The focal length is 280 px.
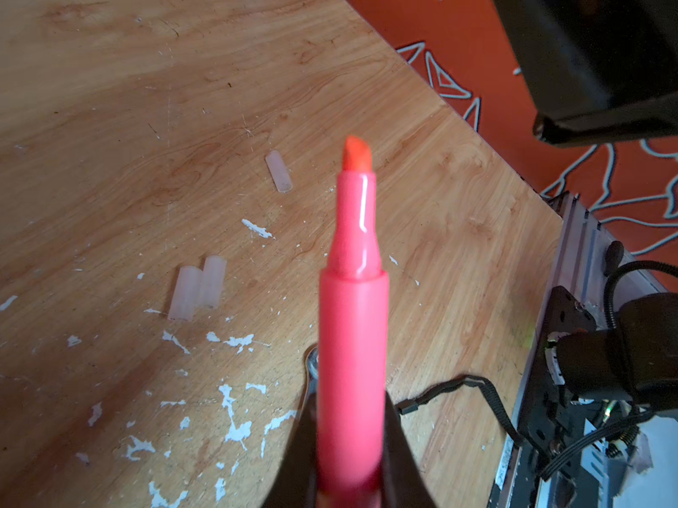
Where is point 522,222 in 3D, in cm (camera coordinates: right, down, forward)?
(26.5, -4.4, 40.7)

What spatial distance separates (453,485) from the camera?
239 mm

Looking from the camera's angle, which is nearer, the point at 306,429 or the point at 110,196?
the point at 306,429

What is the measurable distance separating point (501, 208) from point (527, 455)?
275 millimetres

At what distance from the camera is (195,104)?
0.913ft

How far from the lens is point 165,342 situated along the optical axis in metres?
0.202

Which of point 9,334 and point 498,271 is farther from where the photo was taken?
point 498,271

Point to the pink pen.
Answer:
[351,307]

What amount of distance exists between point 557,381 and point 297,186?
0.337m

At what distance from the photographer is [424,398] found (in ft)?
0.821

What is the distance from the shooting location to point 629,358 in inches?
9.73

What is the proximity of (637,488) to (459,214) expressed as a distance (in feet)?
1.080

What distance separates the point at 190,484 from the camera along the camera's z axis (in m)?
0.181

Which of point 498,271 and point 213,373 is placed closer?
point 213,373

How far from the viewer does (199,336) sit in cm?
21.1

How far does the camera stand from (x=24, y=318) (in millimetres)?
180

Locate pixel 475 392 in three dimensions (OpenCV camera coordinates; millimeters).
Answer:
(132, 124, 278)

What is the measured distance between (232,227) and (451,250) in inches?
9.47
